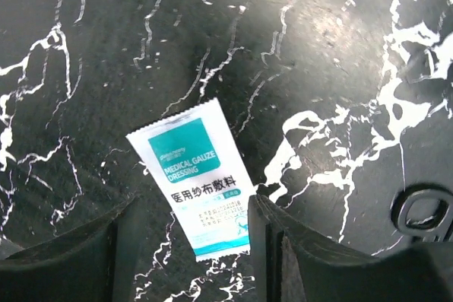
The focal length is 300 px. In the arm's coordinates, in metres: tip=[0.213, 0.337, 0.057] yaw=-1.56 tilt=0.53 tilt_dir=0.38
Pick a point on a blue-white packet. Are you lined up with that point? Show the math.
Blue-white packet: pixel (187, 149)
Spot straight below the gripper: (211, 169)
Offset right in the image ≈ -0.015 m
Offset up in the image ≈ 0.012 m
Image right, in the arm's axes = (cos(yaw), sin(yaw)) = (cos(-1.56), sin(-1.56)) = (0.011, -1.000)
Image up, in the arm's axes = (-sin(yaw), cos(yaw)) = (1.000, 0.011)
Move = offset right * image right + offset up * image up = -0.015 * (0.011, -1.000) + 0.012 * (1.000, 0.011) = (0.012, 0.015) m
Goal = tip + move = (0.213, 0.337) + (0.012, 0.015) = (0.225, 0.352) m
Length of the move = sqrt(0.012^2 + 0.015^2) = 0.019 m
Lined up (within 0.02 m)? 0.019 < 0.02, so yes
